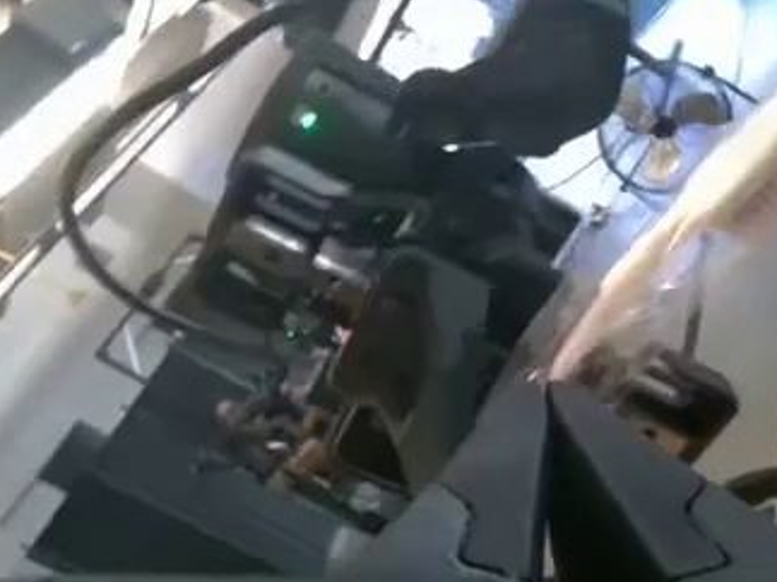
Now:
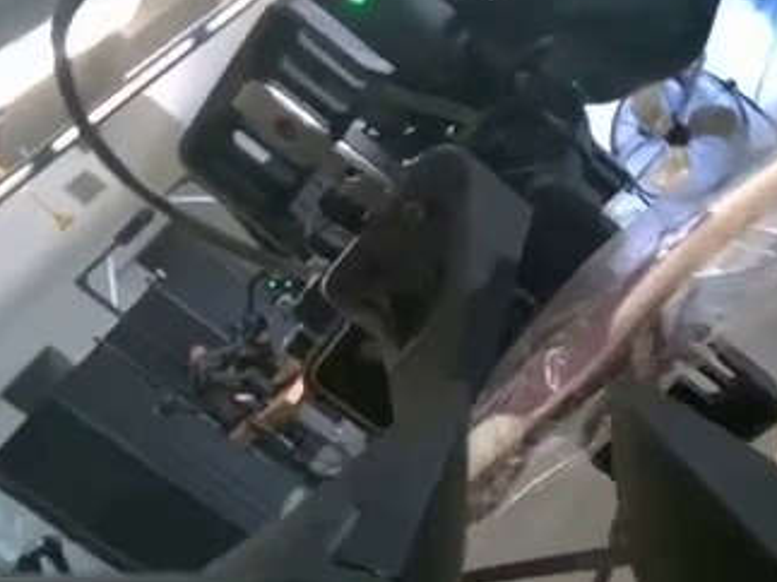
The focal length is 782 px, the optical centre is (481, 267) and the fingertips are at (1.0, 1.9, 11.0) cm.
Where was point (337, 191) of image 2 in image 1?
[324, 296]
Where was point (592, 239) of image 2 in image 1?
[545, 289]
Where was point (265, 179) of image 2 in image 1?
[262, 296]
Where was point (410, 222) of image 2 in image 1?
[388, 315]
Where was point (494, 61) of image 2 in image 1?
[435, 150]
